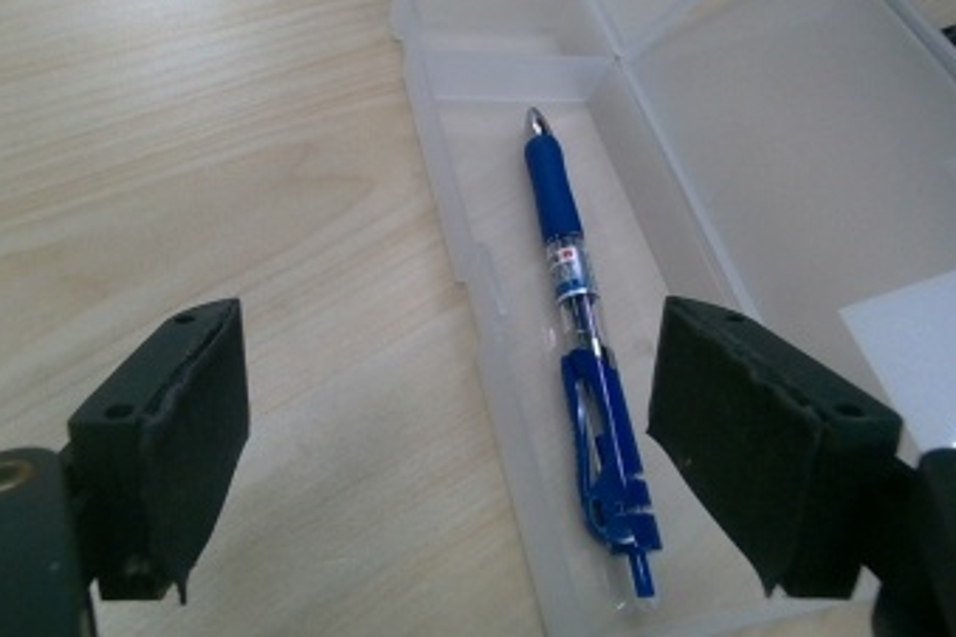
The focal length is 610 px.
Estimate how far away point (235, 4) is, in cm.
21.8
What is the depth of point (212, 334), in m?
0.09
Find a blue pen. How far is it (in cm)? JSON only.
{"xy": [613, 491], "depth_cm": 14.1}
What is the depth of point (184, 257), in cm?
16.4
